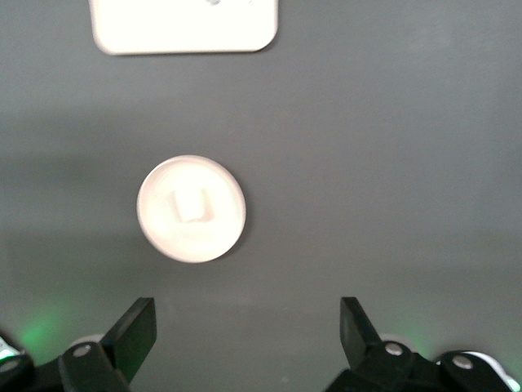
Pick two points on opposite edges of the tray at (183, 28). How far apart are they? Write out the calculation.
Real size ≈ 31.8 cm
Opposite edges: (92, 27), (277, 27)
Size in the image = 277 - 92 = 185 px
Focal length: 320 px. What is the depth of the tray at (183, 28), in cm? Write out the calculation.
Distance = focal length * real size / size in the image = 320 * 31.8 / 185 = 55.0 cm
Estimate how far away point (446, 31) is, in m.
0.49
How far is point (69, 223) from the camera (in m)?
0.63
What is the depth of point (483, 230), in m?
0.56
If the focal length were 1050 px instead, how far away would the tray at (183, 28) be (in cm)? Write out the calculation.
Distance = focal length * real size / size in the image = 1050 * 31.8 / 185 = 180.5 cm
